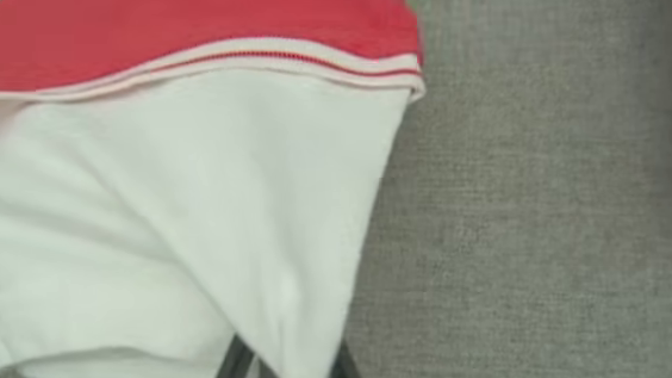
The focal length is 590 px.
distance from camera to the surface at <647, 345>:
17.0 centimetres.
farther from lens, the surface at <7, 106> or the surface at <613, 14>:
The surface at <613, 14>.
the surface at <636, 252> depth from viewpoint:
18.1 centimetres.
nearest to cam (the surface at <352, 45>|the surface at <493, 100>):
The surface at <352, 45>.
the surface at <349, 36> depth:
18.3 centimetres.
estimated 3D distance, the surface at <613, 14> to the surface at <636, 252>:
8.8 centimetres.
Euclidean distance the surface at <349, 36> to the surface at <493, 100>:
5.6 centimetres.
